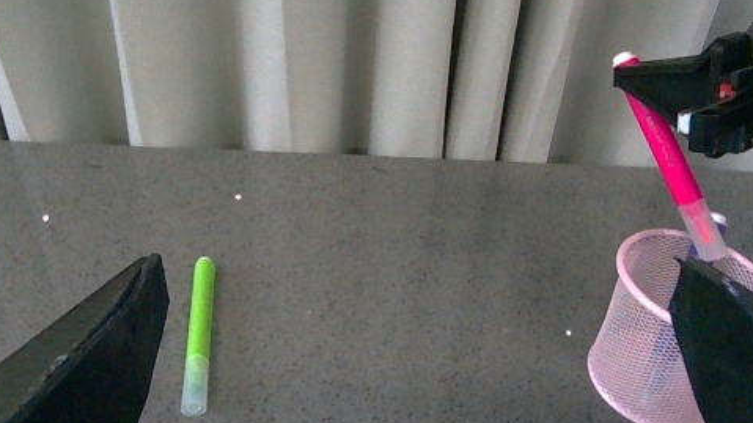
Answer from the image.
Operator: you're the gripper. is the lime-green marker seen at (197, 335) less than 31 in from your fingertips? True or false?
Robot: true
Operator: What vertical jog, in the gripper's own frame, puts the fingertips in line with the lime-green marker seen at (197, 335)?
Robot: down: 10.0 in
